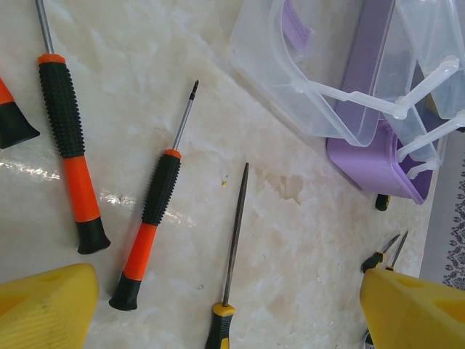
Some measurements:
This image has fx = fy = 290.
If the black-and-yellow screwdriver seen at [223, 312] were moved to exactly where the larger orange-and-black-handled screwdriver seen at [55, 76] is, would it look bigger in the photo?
yes
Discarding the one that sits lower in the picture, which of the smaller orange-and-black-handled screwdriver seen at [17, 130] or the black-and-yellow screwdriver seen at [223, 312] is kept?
the smaller orange-and-black-handled screwdriver
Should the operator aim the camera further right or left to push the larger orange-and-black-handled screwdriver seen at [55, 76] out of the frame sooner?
right
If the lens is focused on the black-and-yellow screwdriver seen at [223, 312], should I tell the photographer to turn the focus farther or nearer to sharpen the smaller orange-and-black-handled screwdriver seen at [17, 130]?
nearer
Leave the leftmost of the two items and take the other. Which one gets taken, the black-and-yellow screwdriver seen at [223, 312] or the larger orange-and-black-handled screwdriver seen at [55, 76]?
the black-and-yellow screwdriver
